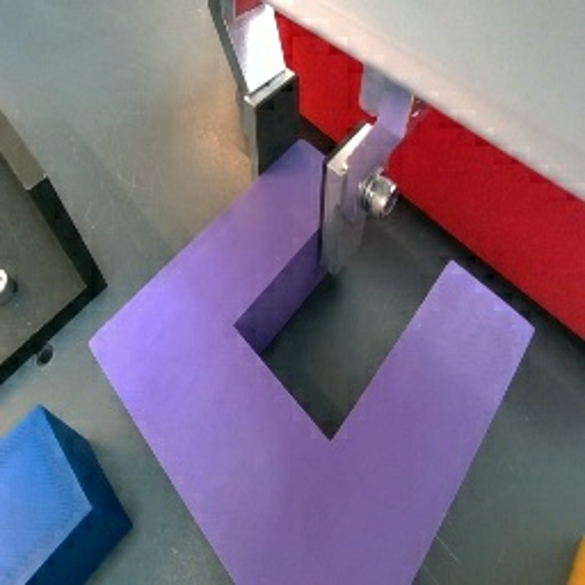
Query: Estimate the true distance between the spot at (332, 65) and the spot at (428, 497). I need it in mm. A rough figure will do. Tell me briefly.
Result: The distance is about 140 mm.
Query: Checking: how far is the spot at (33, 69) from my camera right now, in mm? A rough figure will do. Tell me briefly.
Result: It's about 215 mm away.
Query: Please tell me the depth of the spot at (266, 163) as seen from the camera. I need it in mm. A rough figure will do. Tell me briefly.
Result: Roughly 150 mm from the viewpoint.
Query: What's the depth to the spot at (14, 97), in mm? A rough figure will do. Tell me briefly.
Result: Close to 204 mm.
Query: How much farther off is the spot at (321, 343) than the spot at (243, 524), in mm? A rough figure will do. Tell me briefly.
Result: by 51 mm
